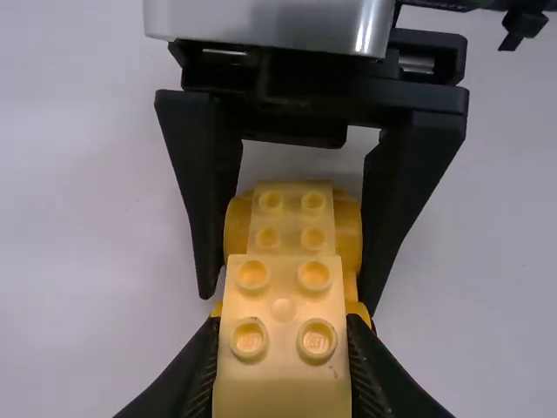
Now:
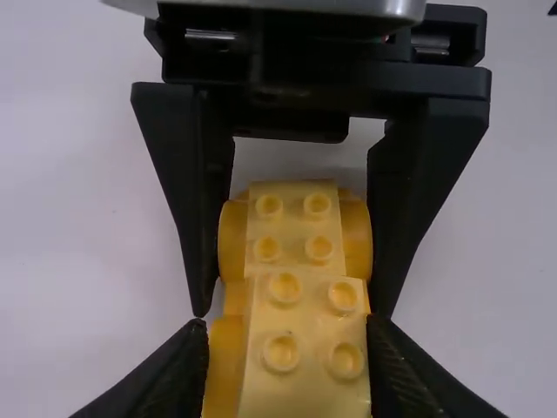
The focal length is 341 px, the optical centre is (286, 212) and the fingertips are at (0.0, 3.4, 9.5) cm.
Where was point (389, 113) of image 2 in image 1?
[382, 123]
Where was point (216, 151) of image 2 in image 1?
[225, 152]
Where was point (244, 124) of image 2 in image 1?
[253, 129]
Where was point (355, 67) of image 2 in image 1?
[354, 81]
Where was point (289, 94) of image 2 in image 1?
[292, 104]
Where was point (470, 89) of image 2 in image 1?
[449, 105]
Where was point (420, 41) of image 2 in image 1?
[408, 61]
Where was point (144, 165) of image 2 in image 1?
[159, 163]
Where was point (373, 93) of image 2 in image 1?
[366, 105]
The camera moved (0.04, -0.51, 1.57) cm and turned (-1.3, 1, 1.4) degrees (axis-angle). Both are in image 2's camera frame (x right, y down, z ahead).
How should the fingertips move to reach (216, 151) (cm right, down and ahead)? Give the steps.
Match in image 1: (225, 152)
Lens distortion: small
Without the rotation = (225, 152) rotated by (1.3, -1, -1.4) degrees = (217, 145)
Shift in y = 145 - 151 = -6 px, too small to triangulate
Estimated depth ≈ 11.2 cm
Right of the camera = (x - centre x) · depth / focal length = (216 - 286) · 11.2 / 341 = -2.3 cm
Down from the camera = (y - centre y) · depth / focal length = (151 - 212) · 11.2 / 341 = -2.0 cm
Offset = (right, down, depth) - fingertips = (-2.3, -2.0, 11.2) - (0.0, 3.4, 9.5) = (-2.3, -5.4, 1.7) cm
Is that point where the fingertips would close? no
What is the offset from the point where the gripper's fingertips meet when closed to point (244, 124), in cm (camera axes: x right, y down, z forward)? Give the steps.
Match in image 1: (253, 129)
Lens distortion: small
Without the rotation = (253, 129) rotated by (1.3, -1, -1.4) degrees = (245, 122)
Shift in y = 122 - 124 = -2 px, too small to triangulate
Estimated depth ≈ 13.4 cm
Right of the camera = (x - centre x) · depth / focal length = (244 - 286) · 13.4 / 341 = -1.7 cm
Down from the camera = (y - centre y) · depth / focal length = (124 - 212) · 13.4 / 341 = -3.5 cm
Offset = (right, down, depth) - fingertips = (-1.7, -3.5, 13.4) - (0.0, 3.4, 9.5) = (-1.7, -6.9, 3.9) cm
Is that point where the fingertips would close? no
